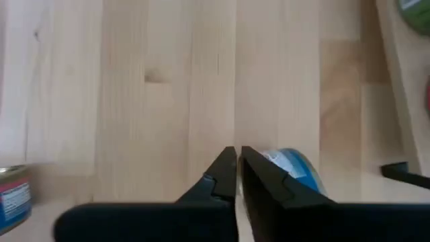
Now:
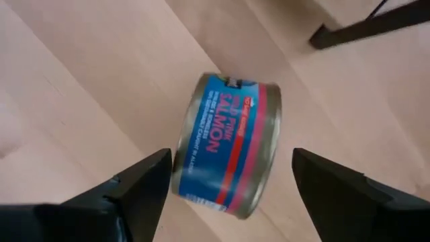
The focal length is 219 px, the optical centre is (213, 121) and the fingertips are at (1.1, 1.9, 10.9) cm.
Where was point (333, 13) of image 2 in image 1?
[424, 163]
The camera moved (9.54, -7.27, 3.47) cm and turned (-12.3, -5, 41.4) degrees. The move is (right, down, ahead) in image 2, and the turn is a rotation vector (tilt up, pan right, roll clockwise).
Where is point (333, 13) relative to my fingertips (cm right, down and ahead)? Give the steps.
In image 1: (424, 163)
Lens distortion: small
Without the rotation = (424, 163) rotated by (12.3, 5, -41.4) degrees = (431, -59)
Parallax in x = 431 - 333 = 98 px
Pixels from centre = 431 - 213 = 218 px
Depth = (focal length * move right - pixels from centre * move ahead) / parallax = (219 * 9.54 - 218 * 3.47) / 98 = (2089.26 - 756.46) / 98 = 1332.8 / 98 = 13.6 cm
Right of the camera ~ 7.6 cm
Down from the camera ~ -6.8 cm
From the fingertips = (right, down, depth) - fingertips = (7.6, -6.8, 13.6) - (1.1, 1.9, 10.9) = (6.5, -8.7, 2.7) cm
Between the fingers? no
